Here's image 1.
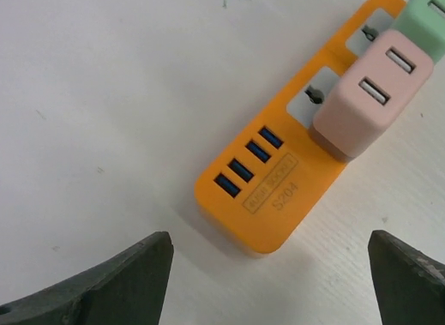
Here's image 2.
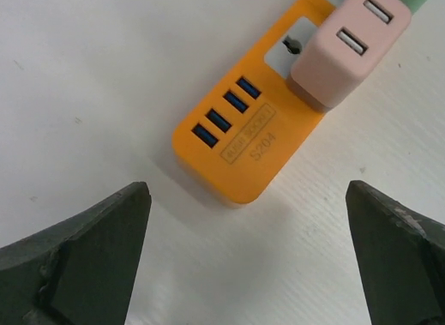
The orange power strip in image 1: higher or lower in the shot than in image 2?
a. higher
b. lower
b. lower
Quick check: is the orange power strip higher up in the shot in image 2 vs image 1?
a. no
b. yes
b. yes
